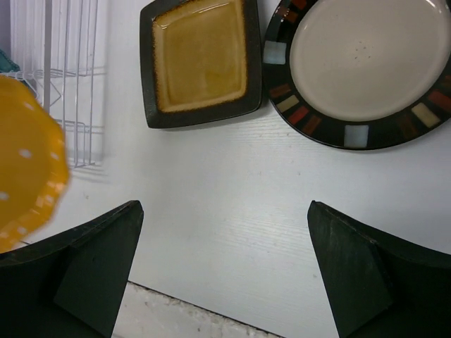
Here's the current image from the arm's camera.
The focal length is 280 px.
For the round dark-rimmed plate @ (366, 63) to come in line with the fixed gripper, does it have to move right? No.
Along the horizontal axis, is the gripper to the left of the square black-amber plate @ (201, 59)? No.
